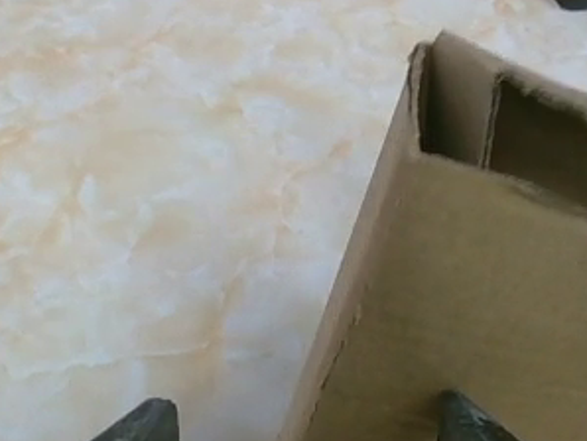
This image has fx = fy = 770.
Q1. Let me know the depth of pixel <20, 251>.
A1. 31.0 centimeters

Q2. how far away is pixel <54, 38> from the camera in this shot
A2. 38.7 centimeters

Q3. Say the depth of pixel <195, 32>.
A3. 41.2 centimeters

